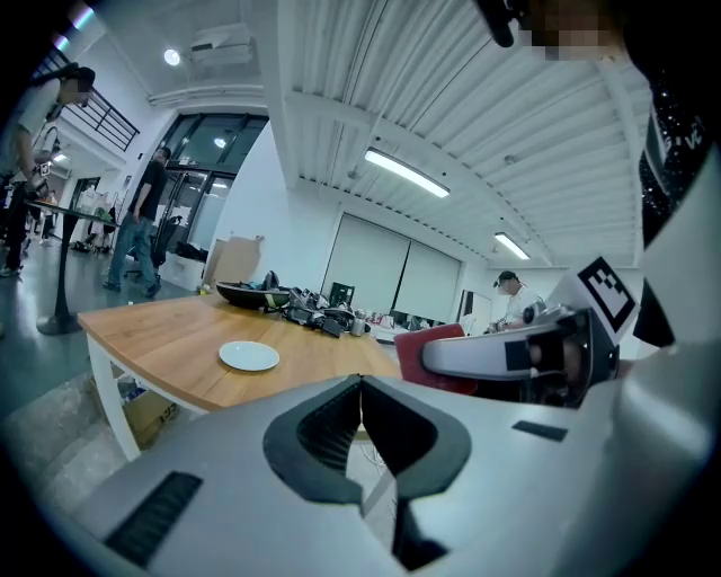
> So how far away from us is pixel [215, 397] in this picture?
approx. 0.21m
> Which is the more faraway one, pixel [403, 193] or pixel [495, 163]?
pixel [403, 193]
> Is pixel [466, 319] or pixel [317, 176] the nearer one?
pixel [317, 176]
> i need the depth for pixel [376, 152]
approx. 1.61m
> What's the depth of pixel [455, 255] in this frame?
approx. 4.20m
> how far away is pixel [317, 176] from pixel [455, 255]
approx. 3.85m
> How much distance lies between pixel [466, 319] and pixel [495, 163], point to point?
approx. 3.31m
